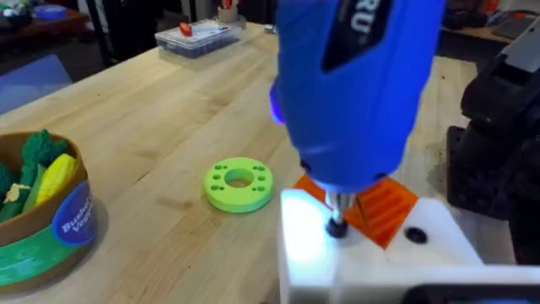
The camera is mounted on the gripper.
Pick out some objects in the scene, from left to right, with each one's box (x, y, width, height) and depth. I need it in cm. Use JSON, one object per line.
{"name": "blue chair", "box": [0, 55, 73, 59], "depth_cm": 143.2}
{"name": "toy vegetable basket", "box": [0, 133, 96, 161], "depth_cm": 25.8}
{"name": "green toy broccoli", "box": [0, 130, 68, 92], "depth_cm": 27.9}
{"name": "yellow toy corn", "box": [35, 154, 41, 52], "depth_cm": 27.0}
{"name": "clear plastic box", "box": [155, 19, 86, 39], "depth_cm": 78.0}
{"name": "green plastic ring", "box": [204, 157, 69, 56], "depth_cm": 38.3}
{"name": "blue electric screwdriver", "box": [272, 0, 172, 237], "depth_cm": 8.5}

